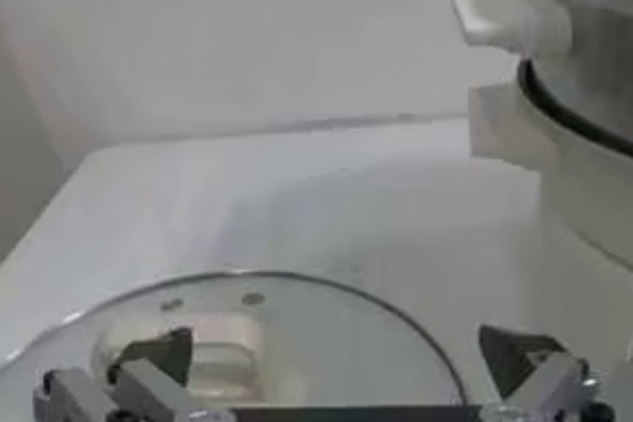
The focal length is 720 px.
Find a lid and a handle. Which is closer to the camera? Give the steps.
Lid: at (301, 342), depth ≈ 42.5 cm
Handle: at (514, 18), depth ≈ 30.9 cm
Comparison: 30.9 < 42.5
Answer: handle
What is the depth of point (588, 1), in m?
0.282
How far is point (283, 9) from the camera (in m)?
0.685
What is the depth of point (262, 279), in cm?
48.6
